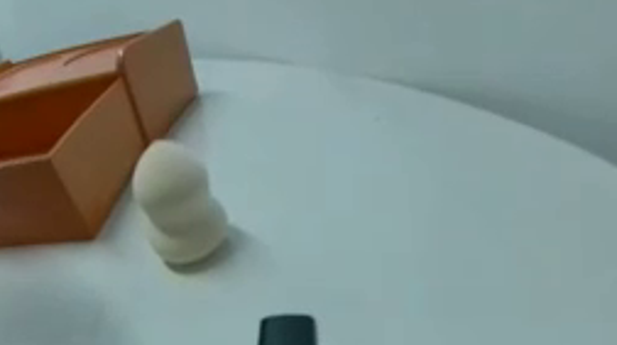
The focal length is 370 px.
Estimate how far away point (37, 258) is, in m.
0.196
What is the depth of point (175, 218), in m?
0.159
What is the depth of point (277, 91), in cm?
36.8
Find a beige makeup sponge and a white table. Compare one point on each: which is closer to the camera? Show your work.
Beige makeup sponge: at (177, 204), depth ≈ 15.7 cm
White table: at (559, 311), depth ≈ 13.1 cm
Compare the depths: 13.1 < 15.7
Closer: white table
